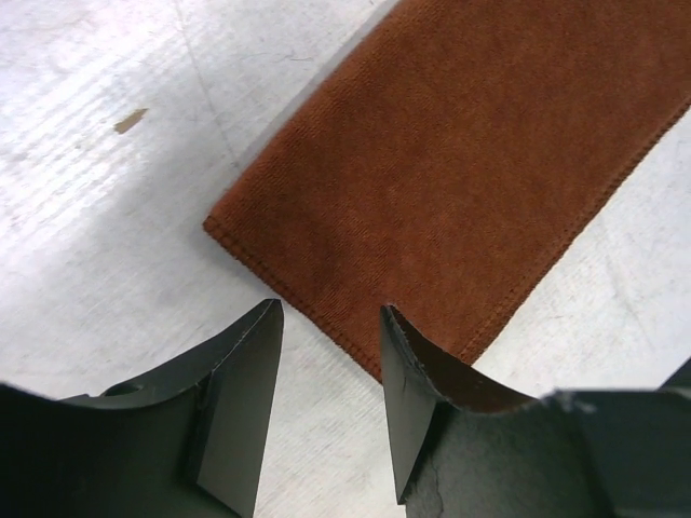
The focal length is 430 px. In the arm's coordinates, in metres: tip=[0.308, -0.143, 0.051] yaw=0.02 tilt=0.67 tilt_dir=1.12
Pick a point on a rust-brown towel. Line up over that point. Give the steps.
Rust-brown towel: pixel (445, 166)
Where the gripper would land: (306, 282)
Offset right in the image: about 0.063 m
Offset up in the image: about 0.047 m
Image right, in the arm's axes = (cos(yaw), sin(yaw)) = (cos(0.02), sin(0.02)) = (1.000, 0.020)
Image up, in the arm's axes = (-sin(yaw), cos(yaw)) = (-0.020, 1.000)
Move = offset right * image right + offset up * image up = 0.063 * (1.000, 0.020) + 0.047 * (-0.020, 1.000) = (0.062, 0.048) m
New position = tip + move = (0.308, -0.143) + (0.062, 0.048) = (0.370, -0.095) m
Length of the move = sqrt(0.062^2 + 0.048^2) = 0.078 m
Already lined up (within 0.02 m)? 0.078 >= 0.02, so no
